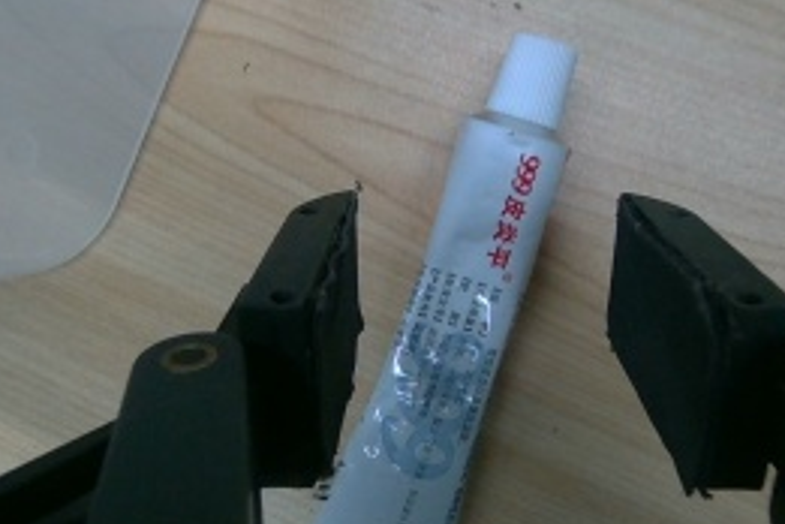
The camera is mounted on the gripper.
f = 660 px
Q: Does the white screw cap near column 536, row 70 span more than 1 inch in width? (Y/N)
A: N
Q: In the picture, would the small white tube be moved right or left to get to the white screw cap near column 536, row 70?
A: Right
Q: with the white screw cap near column 536, row 70 as reference, is the small white tube up or down in the image
A: Down
